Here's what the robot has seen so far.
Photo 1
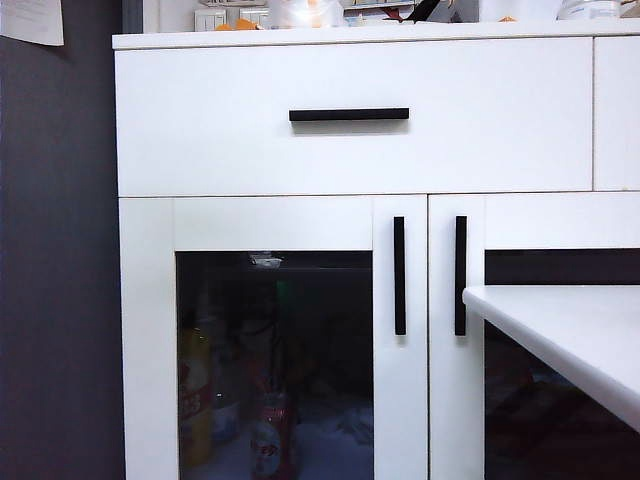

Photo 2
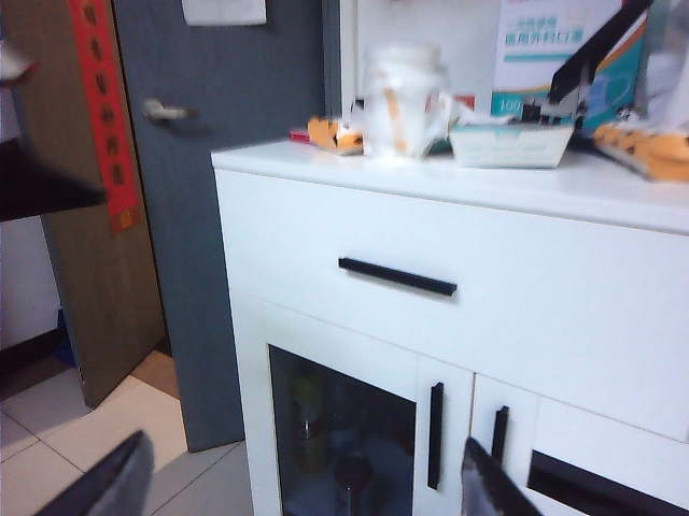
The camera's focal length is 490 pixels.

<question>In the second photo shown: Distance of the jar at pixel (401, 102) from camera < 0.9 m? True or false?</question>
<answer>True.</answer>
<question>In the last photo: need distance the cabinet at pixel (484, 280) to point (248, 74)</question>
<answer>0.93 m.</answer>
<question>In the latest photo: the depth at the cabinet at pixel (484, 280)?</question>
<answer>0.49 m.</answer>
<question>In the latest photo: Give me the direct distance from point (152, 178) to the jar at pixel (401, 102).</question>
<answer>0.95 m.</answer>
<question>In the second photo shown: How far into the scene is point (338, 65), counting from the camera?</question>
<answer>1.16 m.</answer>
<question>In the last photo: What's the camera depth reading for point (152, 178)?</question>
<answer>1.30 m.</answer>
